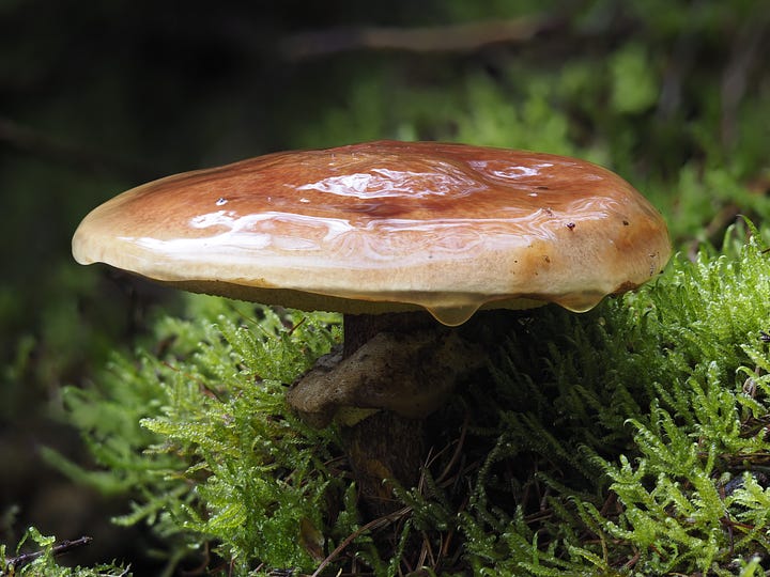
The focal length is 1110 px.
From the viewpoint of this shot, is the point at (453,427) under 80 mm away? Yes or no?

no

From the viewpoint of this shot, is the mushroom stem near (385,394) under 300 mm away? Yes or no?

yes

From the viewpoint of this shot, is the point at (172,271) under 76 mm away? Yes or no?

no

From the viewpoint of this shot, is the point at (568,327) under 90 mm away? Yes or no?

no

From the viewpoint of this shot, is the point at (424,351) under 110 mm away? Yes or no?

no

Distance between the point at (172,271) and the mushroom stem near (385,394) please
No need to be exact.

about 4 cm

